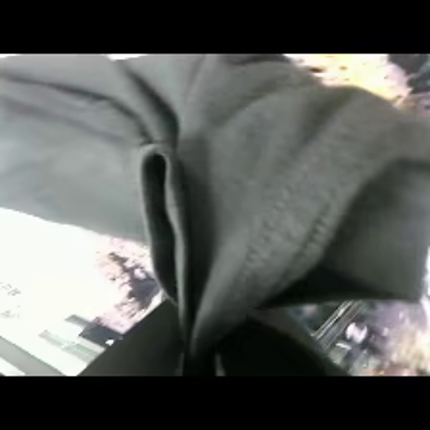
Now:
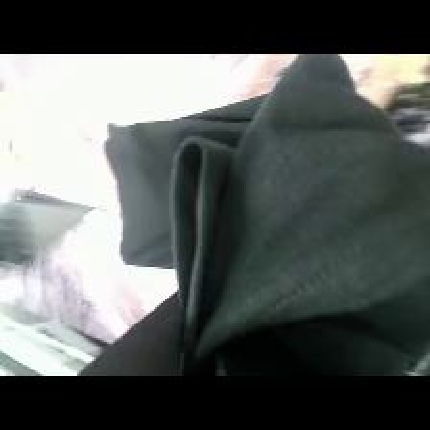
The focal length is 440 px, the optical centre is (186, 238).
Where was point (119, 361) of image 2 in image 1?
on the gripper
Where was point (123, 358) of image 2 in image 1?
on the gripper
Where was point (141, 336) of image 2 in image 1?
on the gripper
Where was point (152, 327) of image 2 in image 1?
on the gripper
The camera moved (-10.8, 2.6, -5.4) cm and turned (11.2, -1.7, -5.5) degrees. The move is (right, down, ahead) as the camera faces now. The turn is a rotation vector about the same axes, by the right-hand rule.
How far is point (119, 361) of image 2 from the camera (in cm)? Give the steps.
Match in image 1: it moves with the camera, so can't triangulate
Depth by eye ≈ 10.6 cm
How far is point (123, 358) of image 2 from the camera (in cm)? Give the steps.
Match in image 1: it moves with the camera, so can't triangulate
Depth by eye ≈ 10.8 cm
